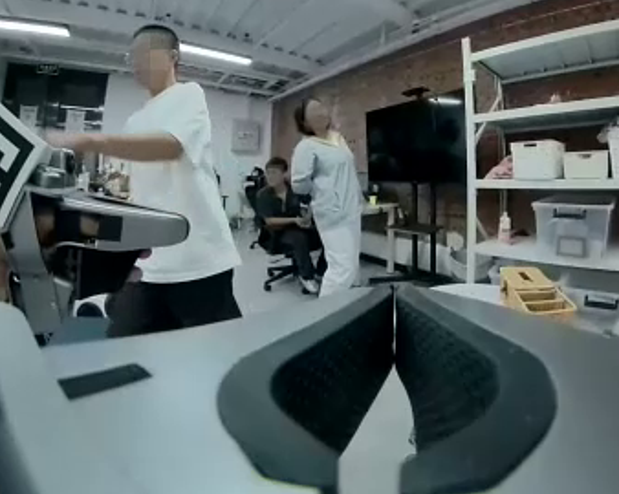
Question: Point <488, 196>: less than 3 feet from camera?
Answer: No

Question: Report the depth value at point <248, 114>. In feet, please.
Answer: About 18.0 feet

Question: Where in the image do you see the wooden box, and how far from the camera (in feet)?
Answer: <539, 289>, 2.0 feet

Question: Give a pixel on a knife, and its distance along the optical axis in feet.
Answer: No knife in view

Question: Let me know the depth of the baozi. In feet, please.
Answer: Baozi not found

